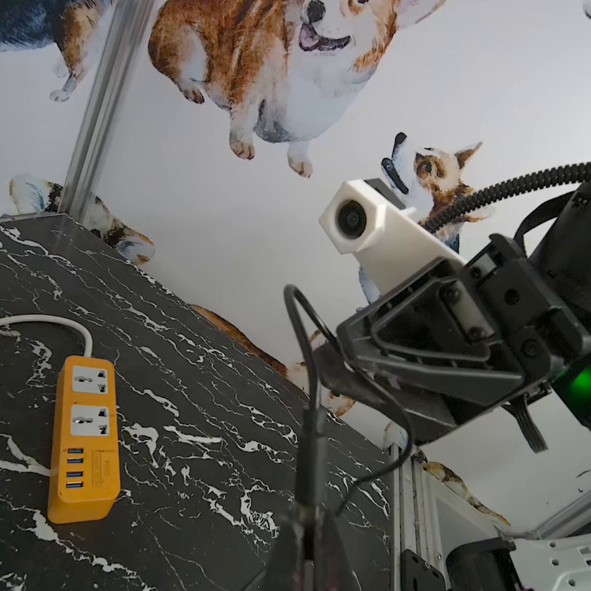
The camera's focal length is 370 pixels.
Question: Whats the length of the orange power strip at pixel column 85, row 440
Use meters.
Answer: 0.159 m

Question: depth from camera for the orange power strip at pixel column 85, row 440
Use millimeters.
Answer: 347 mm

